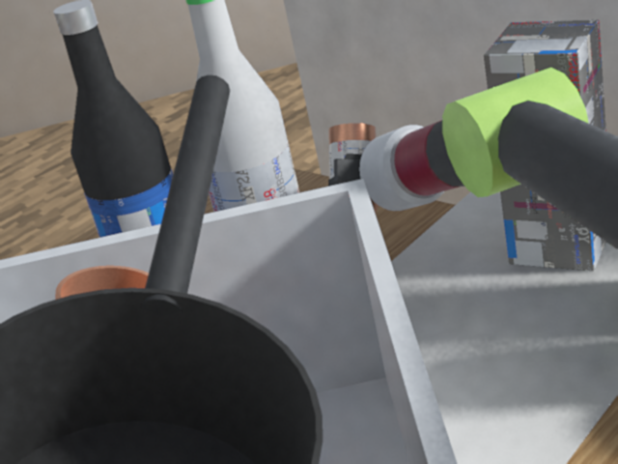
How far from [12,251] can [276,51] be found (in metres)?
1.175

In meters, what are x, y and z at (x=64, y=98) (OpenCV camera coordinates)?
(-0.782, -0.427, 3.252)

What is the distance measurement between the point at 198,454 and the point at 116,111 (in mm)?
358

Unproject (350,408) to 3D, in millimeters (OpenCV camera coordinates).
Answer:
(31, 134, 772)

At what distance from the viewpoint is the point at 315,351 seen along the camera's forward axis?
778 millimetres

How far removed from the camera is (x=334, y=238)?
0.733m

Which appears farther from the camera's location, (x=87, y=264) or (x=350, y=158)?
(x=350, y=158)

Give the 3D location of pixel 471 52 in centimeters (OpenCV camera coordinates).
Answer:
(18.1, -20.0, 113.5)

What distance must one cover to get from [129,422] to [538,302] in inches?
16.35

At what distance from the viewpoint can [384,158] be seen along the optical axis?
798 mm

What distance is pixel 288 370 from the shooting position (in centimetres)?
47.8

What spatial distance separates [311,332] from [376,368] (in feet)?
0.206

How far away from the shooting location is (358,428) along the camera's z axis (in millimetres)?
750

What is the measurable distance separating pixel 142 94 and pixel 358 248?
265.5cm

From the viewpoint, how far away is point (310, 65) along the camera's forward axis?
1.324 m

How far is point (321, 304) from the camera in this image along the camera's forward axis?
2.488ft

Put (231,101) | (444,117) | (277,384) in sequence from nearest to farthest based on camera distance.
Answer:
(277,384) → (444,117) → (231,101)

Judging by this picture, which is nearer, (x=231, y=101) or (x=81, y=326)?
(x=81, y=326)

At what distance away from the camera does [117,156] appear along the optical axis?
811mm

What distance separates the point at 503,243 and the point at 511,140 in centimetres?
30.5

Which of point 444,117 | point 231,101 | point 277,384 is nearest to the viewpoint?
point 277,384

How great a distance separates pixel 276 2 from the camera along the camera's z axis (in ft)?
10.594
